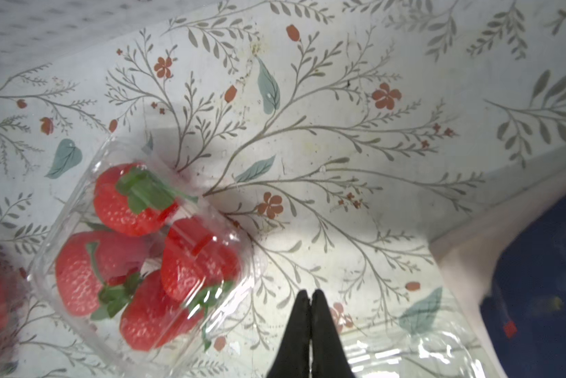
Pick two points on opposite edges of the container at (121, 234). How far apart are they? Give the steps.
Real size ≈ 13.4 cm
Edge pixels: (66, 204), (214, 332)
Size in the image = sqrt((214 - 66)^2 + (332 - 204)^2) = 196 px
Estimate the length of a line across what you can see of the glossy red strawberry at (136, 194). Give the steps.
Real size ≈ 3.4 cm
Edge pixels: (110, 228), (152, 174)
Size in the image = sqrt((152 - 110)^2 + (228 - 174)^2) = 68 px
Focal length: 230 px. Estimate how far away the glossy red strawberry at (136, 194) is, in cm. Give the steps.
Depth = focal length * real size / size in the image = 230 * 3.4 / 68 = 11.5 cm
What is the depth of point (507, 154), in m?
0.125
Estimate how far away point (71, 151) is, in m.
0.160
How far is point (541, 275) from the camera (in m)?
0.105
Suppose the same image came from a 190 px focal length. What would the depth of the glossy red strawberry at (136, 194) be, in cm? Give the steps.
Depth = focal length * real size / size in the image = 190 * 3.4 / 68 = 9.5 cm
